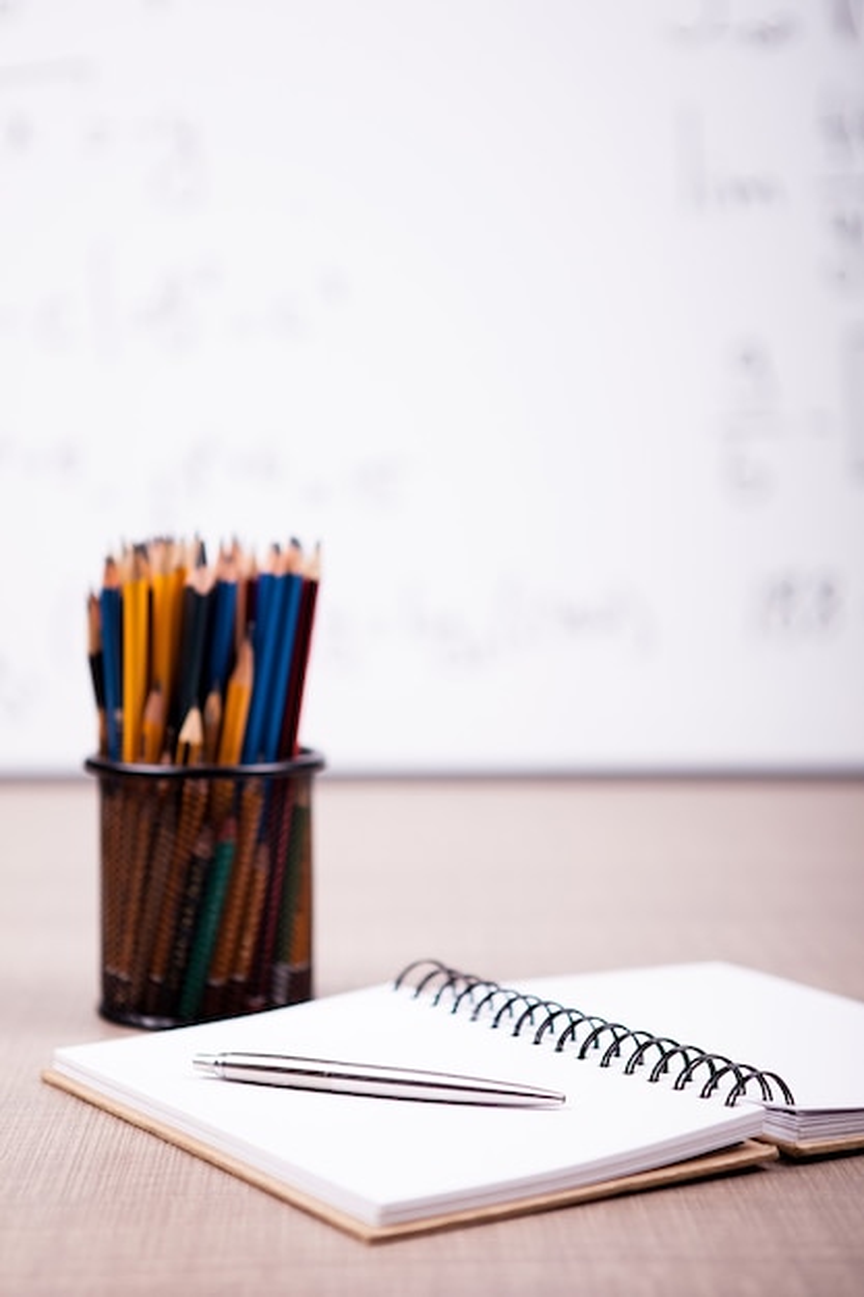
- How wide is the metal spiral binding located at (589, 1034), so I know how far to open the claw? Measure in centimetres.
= 1.5
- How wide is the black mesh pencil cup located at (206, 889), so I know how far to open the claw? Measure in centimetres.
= 8.2
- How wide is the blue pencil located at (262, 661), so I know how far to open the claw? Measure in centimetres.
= 0.6
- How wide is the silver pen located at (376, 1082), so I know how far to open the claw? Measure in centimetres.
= 1.0
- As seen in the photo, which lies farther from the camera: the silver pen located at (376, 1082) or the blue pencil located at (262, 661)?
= blue pencil
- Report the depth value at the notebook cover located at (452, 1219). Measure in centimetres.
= 78.6
